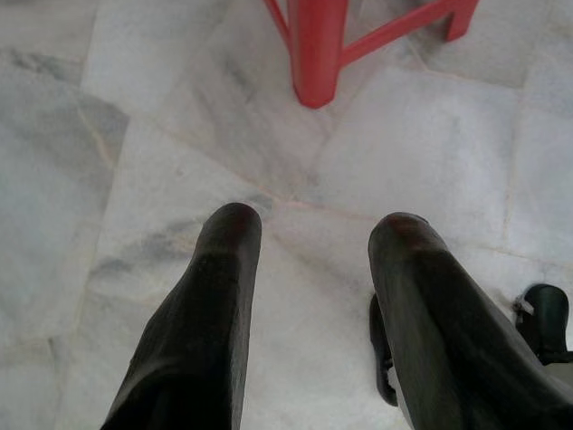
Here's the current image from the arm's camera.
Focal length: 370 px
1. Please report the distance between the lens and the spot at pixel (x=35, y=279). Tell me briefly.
The depth is 28.3 in.
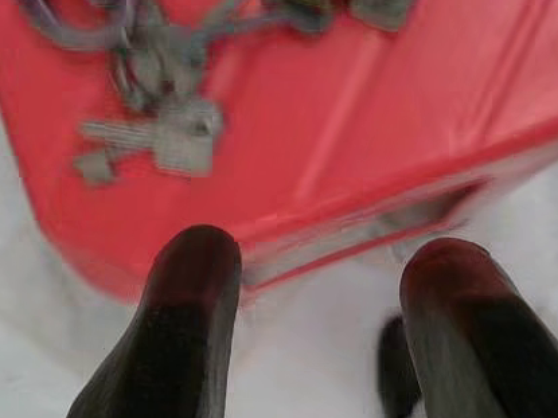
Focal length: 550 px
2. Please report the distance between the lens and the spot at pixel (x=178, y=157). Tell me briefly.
The depth is 8.2 in.
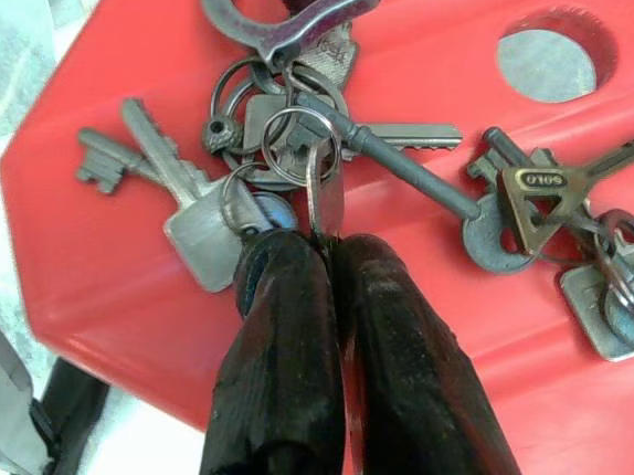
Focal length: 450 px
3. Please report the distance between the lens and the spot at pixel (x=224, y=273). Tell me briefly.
The depth is 4.3 in.
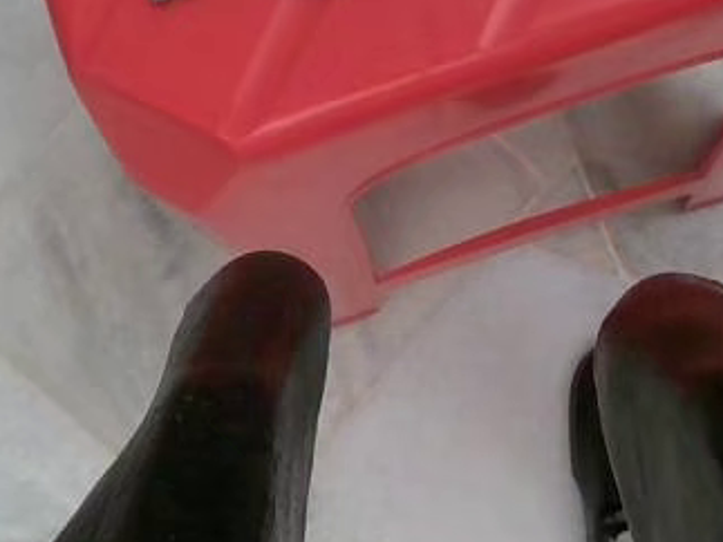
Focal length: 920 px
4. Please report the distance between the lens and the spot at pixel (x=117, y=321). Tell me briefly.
The depth is 26.8 in.
